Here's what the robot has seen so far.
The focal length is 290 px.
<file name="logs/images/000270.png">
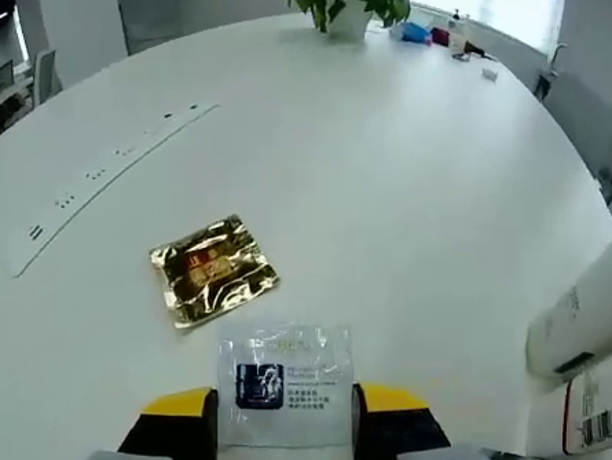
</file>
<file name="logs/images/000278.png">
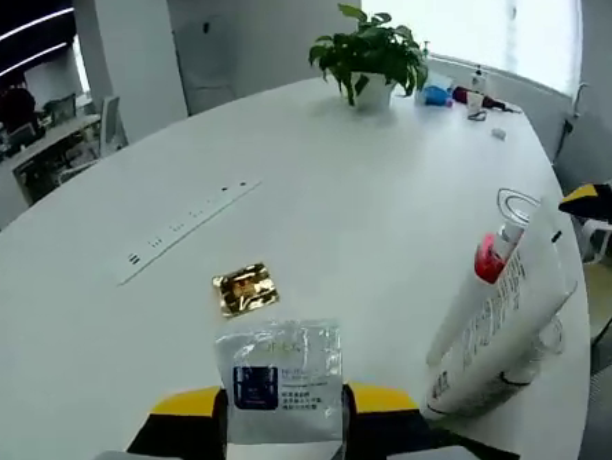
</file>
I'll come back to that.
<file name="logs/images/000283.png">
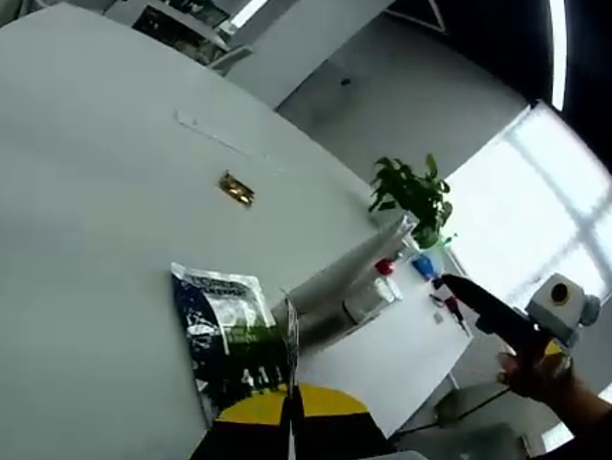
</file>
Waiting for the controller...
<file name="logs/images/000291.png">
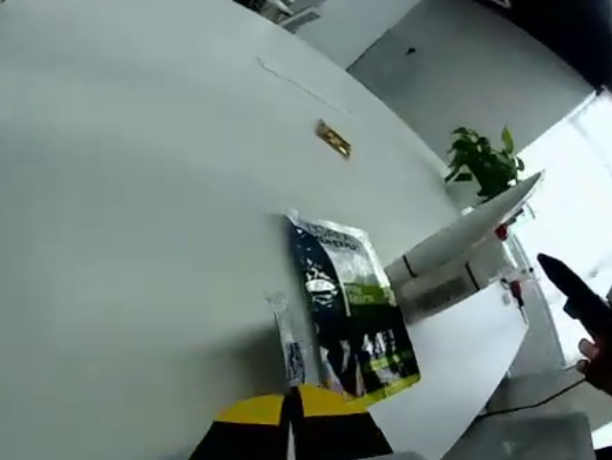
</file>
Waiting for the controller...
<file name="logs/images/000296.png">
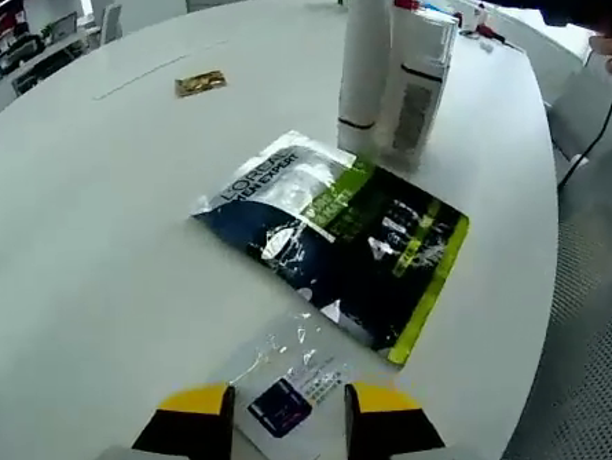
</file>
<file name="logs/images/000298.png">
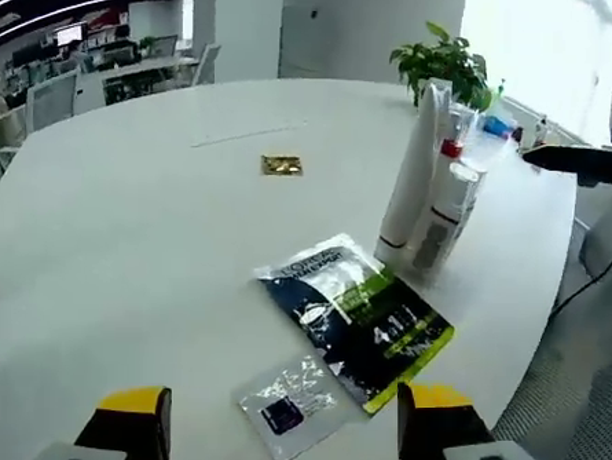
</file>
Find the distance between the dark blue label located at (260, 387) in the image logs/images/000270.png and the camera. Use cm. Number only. 12.1
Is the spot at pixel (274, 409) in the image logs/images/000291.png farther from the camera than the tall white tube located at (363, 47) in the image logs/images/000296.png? No.
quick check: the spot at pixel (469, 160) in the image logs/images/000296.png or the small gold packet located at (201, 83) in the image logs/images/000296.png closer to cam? spot at pixel (469, 160) in the image logs/images/000296.png
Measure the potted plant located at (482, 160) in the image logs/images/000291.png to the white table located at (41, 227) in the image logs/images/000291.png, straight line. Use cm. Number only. 113.6
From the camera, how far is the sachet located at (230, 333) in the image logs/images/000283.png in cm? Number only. 24.8
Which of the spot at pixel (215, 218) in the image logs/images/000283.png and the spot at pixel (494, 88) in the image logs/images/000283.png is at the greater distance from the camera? spot at pixel (494, 88) in the image logs/images/000283.png
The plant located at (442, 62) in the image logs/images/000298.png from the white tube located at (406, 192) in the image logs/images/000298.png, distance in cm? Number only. 86.4
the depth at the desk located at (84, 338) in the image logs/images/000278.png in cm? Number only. 25.6
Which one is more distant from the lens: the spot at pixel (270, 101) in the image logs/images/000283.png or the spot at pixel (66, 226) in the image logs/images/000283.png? spot at pixel (270, 101) in the image logs/images/000283.png
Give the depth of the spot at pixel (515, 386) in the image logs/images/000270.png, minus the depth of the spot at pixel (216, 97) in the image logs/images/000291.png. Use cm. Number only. -15.4
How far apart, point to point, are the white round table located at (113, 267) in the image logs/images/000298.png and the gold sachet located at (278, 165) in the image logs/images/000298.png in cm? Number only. 28.3
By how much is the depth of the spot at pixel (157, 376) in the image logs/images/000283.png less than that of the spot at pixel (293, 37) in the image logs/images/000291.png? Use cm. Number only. 67.0
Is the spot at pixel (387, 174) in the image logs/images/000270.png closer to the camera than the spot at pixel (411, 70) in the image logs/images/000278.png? Yes.
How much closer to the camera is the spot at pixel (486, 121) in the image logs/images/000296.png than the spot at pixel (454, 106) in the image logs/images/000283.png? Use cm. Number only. 221.6
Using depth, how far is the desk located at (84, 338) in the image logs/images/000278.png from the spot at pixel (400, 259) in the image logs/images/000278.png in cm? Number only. 40.1
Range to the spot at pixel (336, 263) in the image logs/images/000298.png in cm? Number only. 28.4
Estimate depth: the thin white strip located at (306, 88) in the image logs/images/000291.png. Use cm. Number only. 49.8
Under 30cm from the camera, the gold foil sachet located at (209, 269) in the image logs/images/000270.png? Yes.
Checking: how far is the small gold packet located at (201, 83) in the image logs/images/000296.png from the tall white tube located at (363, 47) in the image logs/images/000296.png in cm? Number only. 24.8
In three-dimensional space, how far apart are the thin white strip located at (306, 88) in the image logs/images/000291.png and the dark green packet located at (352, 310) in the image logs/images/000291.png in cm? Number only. 43.1
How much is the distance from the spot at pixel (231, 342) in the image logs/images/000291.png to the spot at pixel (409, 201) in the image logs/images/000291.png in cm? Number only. 44.5
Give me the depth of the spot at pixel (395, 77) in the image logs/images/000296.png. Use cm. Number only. 16.7
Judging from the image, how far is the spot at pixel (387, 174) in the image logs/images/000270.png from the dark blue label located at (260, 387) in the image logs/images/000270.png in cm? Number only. 19.0
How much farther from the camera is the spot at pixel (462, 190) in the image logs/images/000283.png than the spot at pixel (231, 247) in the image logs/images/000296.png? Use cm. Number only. 221.2
